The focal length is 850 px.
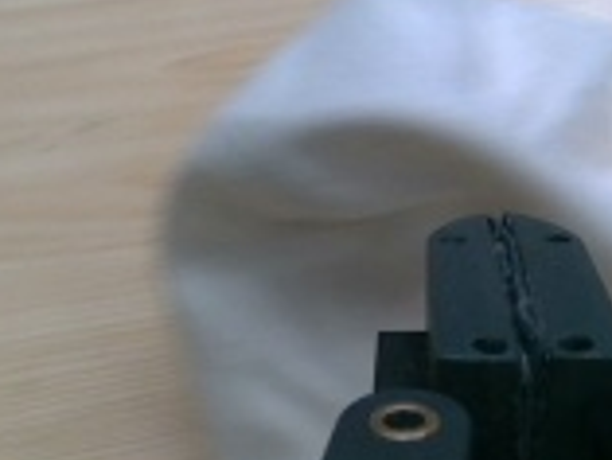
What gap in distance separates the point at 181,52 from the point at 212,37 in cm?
1.4

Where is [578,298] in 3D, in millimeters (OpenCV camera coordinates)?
(29, 7, 88)

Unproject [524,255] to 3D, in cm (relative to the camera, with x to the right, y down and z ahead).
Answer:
(2.7, 0.3, 10.1)

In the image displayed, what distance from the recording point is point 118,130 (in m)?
0.30

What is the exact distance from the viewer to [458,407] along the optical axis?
0.07 metres

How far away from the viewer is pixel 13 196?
0.912 feet

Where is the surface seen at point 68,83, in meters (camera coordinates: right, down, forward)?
(-0.083, -0.052, 0.312)

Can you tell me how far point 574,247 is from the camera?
4.05 inches

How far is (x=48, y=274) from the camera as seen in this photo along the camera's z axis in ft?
0.84

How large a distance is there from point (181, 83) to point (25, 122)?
5.4cm

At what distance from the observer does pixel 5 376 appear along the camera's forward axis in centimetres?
23.6

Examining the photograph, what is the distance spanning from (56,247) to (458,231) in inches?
6.93

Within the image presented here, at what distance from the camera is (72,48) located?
325 millimetres

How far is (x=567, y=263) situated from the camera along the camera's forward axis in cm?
9.7

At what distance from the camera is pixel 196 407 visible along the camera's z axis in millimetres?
228
